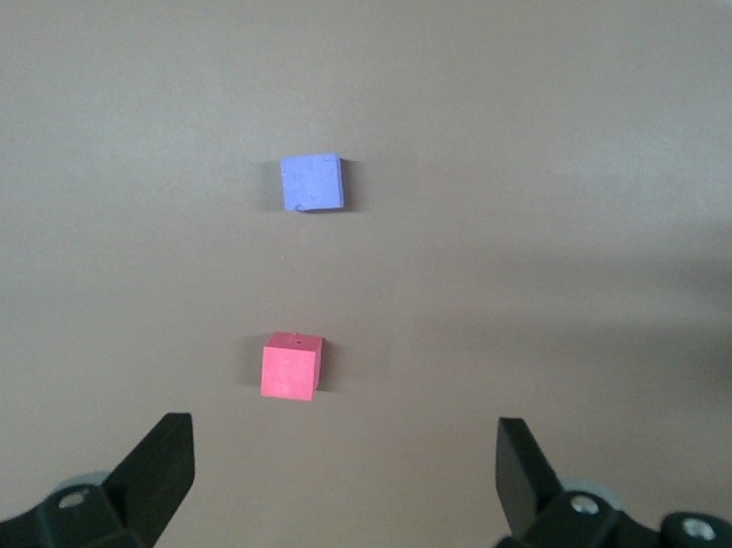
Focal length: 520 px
1. How far ahead of your fingertips is the pinkish-red block at (292, 355), counting only the way the gripper faces?
41.6 cm.
2. Left of the end effector or right of it, where's the purple-blue block at (310, 176)?
Left.
3. camera to the purple-blue block at (310, 176) distance pls
56.6 cm.
4. Check whether the pinkish-red block at (292, 355) lies right of the TCP.
No.
5. Gripper-frame vertical error to the purple-blue block at (310, 176)?
Up 10.9 cm.
